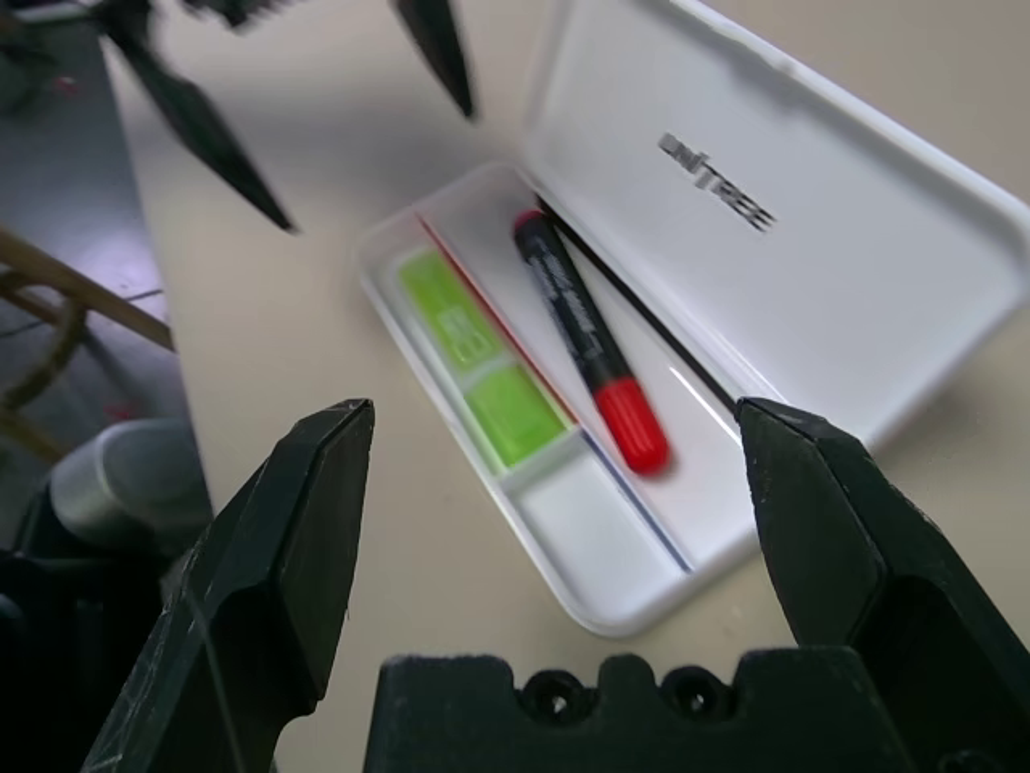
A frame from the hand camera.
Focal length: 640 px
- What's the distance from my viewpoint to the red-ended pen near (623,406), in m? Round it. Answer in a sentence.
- From the lens, the red-ended pen near (623,406) is about 0.22 meters away.
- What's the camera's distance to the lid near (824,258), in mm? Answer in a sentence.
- The estimated depth of the lid near (824,258) from the camera is 187 millimeters.
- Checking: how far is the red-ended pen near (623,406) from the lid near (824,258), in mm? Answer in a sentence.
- Taking depth into account, the red-ended pen near (623,406) and the lid near (824,258) are 77 millimeters apart.
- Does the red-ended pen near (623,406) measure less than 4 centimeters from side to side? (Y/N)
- Y
